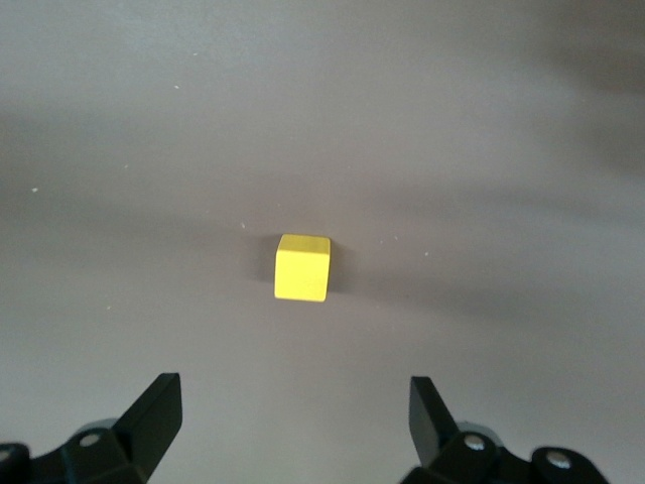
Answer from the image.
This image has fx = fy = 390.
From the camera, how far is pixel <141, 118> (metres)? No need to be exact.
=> approximately 0.37 metres
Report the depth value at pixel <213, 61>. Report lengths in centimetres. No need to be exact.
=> approximately 35 centimetres
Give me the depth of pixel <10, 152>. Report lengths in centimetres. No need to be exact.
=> approximately 39 centimetres
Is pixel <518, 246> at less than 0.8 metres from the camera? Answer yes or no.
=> yes
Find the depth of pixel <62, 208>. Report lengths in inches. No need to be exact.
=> approximately 16 inches
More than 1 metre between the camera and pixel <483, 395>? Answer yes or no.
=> no
